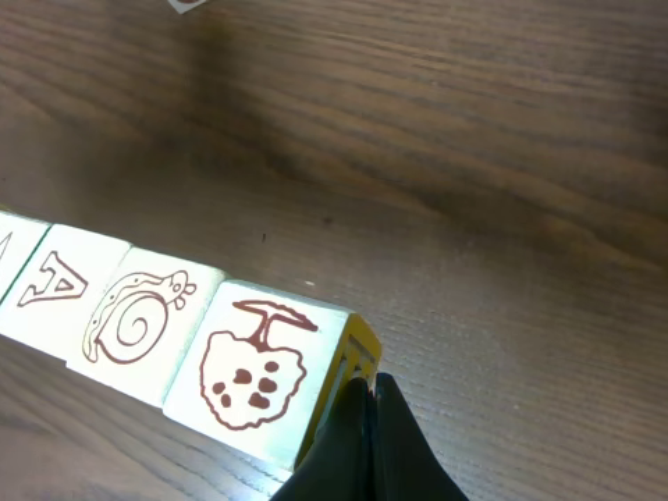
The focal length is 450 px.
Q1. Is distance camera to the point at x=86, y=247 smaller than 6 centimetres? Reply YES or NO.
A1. NO

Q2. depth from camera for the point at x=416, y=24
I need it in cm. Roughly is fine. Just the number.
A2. 25

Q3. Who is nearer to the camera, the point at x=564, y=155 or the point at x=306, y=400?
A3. point at x=306, y=400

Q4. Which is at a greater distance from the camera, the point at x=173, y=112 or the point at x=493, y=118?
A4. point at x=173, y=112

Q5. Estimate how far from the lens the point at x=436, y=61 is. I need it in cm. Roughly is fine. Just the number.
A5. 24

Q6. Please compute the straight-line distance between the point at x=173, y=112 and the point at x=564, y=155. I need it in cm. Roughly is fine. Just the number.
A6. 23

